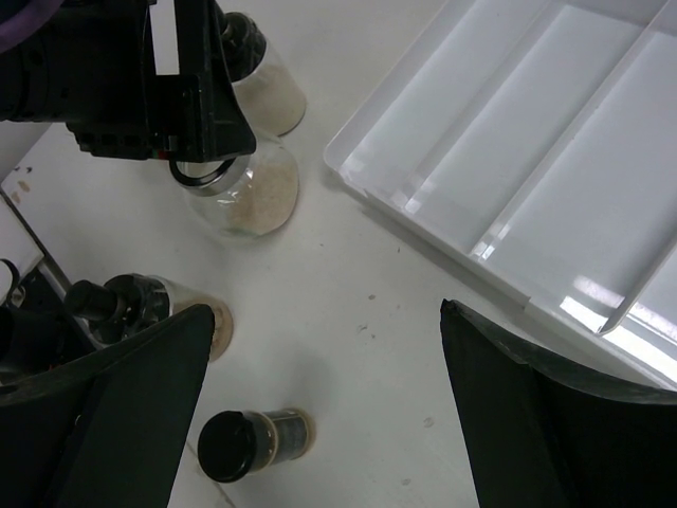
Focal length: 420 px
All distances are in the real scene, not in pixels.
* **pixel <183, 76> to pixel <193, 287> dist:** 23.4 cm.
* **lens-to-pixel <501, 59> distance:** 38.3 cm.
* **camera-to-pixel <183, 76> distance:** 24.3 cm.
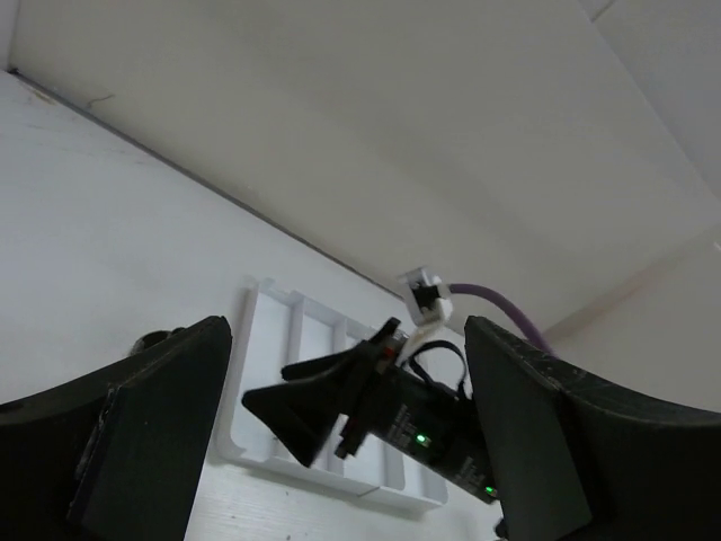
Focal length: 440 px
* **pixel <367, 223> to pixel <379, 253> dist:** 7.7 cm.
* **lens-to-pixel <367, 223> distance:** 83.1 cm.
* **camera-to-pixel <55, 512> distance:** 6.7 cm.
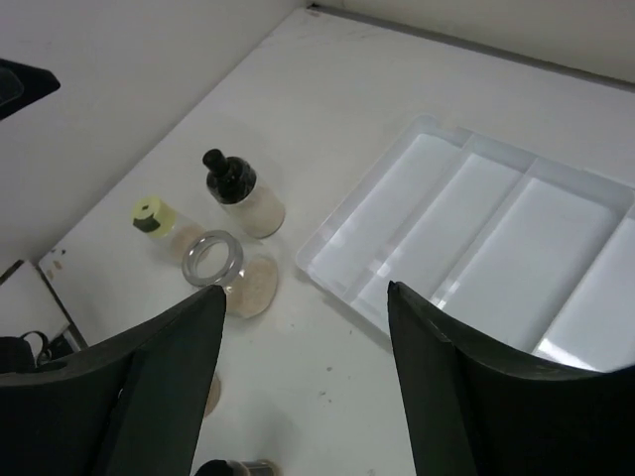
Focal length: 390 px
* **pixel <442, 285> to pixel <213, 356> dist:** 34.6 cm.
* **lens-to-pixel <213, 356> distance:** 13.3 cm.
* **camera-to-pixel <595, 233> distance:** 40.6 cm.
